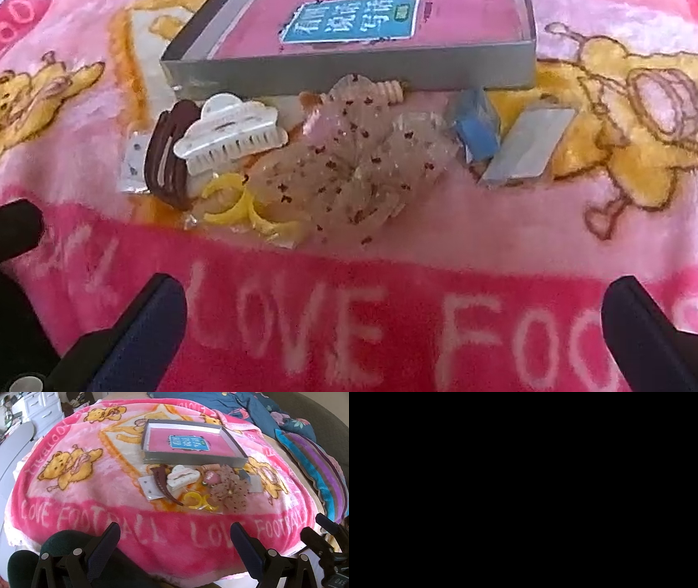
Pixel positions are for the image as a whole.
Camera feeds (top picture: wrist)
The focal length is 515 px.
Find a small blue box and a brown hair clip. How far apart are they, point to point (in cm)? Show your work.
Small blue box: at (477, 129), depth ≈ 30.1 cm
Brown hair clip: at (166, 158), depth ≈ 32.3 cm
Difference in the image plane ≈ 20.4 cm
Depth difference = 32.3 − 30.1 = 2.2 cm
Total distance = √(difference in the image plane² + depth difference²) = √(20.4² + 2.2²) = 20.5 cm
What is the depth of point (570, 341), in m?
0.225
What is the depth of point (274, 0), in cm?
54.3
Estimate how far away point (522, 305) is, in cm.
24.0
